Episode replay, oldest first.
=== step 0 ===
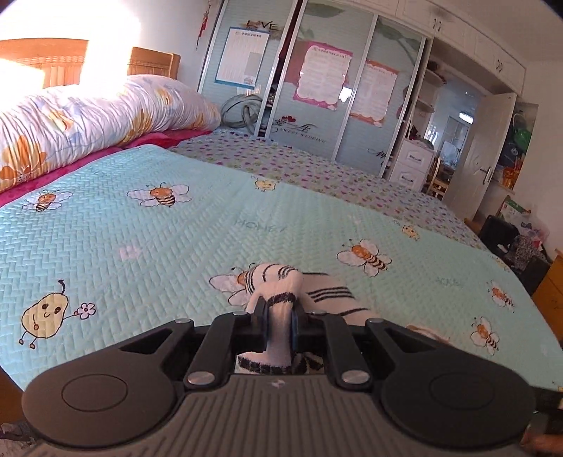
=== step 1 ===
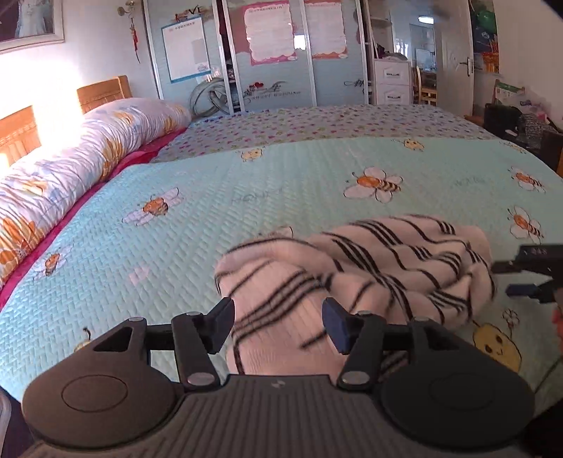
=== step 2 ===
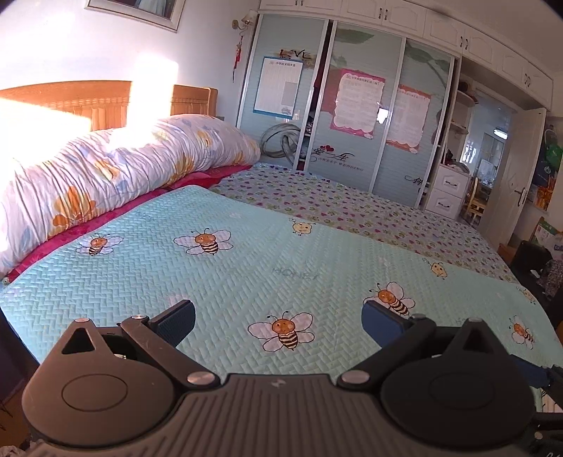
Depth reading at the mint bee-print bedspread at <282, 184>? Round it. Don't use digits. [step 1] twenty-five inches
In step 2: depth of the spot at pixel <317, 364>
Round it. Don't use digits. eighteen inches
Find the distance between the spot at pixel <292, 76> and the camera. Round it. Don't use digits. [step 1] seventy-nine inches
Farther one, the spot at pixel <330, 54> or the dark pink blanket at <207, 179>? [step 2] the spot at pixel <330, 54>
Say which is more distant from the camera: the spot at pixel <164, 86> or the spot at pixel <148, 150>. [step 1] the spot at pixel <164, 86>
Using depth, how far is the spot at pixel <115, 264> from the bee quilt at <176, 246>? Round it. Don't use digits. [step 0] five inches
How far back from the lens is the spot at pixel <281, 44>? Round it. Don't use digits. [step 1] seventy-two inches
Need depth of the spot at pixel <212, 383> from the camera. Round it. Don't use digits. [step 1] two inches
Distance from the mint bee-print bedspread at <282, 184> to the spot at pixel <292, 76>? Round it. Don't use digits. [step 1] seventy-five inches
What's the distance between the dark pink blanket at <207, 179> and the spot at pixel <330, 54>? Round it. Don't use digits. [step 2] seventy-two inches
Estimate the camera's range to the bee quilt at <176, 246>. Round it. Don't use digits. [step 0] nineteen inches
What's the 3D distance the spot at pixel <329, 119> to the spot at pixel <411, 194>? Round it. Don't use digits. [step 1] thirty-one inches
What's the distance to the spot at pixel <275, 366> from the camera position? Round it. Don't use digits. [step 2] seventeen inches
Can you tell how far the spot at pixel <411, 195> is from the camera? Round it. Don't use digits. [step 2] ninety-two inches
